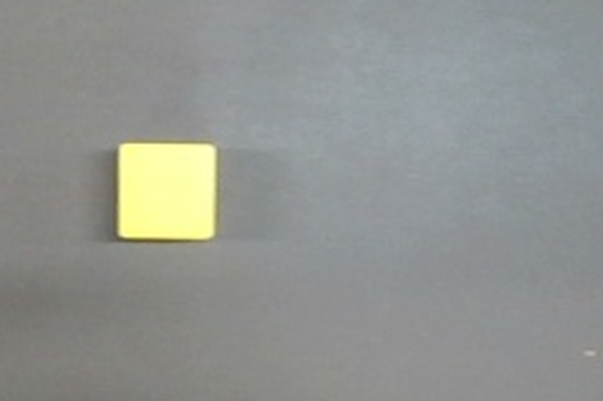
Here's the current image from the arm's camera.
Is the yellow block at (x=167, y=177) more than 2 cm wide, edge to edge? Yes or no? -> Yes
Tell me the distance from the camera to the yellow block at (x=167, y=177). Reply in plain English. -> Measured from the camera, the yellow block at (x=167, y=177) is 51.0 cm away.
